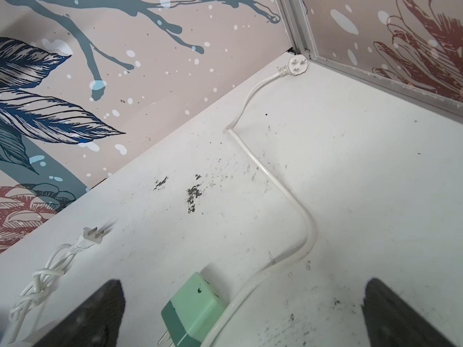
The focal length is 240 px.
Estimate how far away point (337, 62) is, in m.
0.493
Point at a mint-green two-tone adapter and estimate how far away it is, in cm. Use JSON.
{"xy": [192, 311], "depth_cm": 20.6}
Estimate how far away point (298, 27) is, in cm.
51.7
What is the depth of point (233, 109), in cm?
46.1
